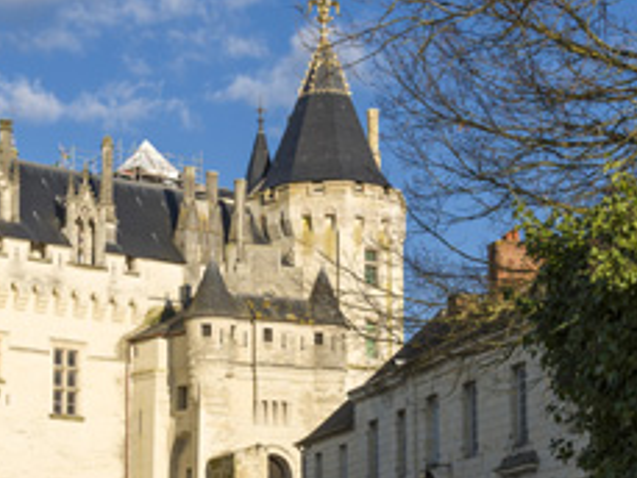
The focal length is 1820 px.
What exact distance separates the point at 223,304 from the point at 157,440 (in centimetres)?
494

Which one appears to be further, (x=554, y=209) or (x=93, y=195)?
(x=93, y=195)

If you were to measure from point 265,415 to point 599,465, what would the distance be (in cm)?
4676

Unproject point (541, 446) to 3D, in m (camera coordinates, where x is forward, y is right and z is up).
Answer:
(26.21, 3.15, -2.95)

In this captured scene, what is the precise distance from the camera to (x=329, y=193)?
64688mm

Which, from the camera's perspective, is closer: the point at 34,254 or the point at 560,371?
the point at 560,371

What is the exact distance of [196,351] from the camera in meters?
58.3

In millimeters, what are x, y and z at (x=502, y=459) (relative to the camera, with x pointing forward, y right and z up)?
(27698, 2749, -3328)

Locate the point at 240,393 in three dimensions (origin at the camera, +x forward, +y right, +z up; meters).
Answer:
(58.13, -2.48, -4.93)

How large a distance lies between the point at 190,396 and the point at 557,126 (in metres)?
46.2

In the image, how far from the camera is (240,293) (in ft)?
208

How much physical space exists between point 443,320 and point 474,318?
297 millimetres

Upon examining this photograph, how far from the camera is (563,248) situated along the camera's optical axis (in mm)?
12043

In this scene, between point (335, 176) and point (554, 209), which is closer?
point (554, 209)

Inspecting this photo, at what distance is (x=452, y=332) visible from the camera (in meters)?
14.0

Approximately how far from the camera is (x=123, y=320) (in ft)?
203

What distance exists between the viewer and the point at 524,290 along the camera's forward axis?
525 inches

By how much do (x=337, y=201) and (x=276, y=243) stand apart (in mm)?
2692

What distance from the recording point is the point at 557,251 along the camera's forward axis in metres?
12.1

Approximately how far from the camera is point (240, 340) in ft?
193

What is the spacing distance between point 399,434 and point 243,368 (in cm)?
2585
